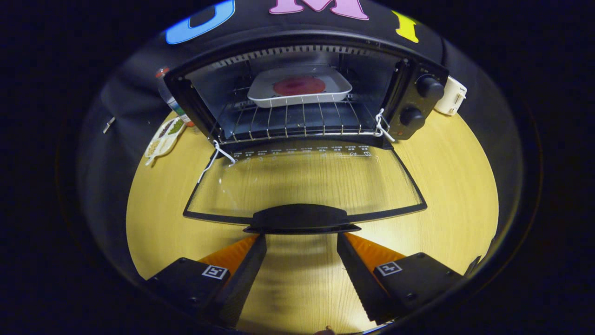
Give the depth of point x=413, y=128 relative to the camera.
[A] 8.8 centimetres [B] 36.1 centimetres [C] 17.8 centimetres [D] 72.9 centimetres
C
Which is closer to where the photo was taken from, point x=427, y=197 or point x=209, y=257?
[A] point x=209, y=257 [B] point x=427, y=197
A
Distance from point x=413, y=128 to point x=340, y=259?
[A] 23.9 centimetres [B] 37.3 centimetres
A
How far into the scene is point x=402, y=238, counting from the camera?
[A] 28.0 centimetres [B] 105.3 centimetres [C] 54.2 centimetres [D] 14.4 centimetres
D
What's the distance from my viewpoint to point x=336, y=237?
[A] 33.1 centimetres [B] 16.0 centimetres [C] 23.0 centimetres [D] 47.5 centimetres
B
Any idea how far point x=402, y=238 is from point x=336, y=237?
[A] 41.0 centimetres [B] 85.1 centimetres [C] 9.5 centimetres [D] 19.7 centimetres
C
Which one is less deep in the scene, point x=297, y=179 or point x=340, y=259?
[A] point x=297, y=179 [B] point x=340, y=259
B
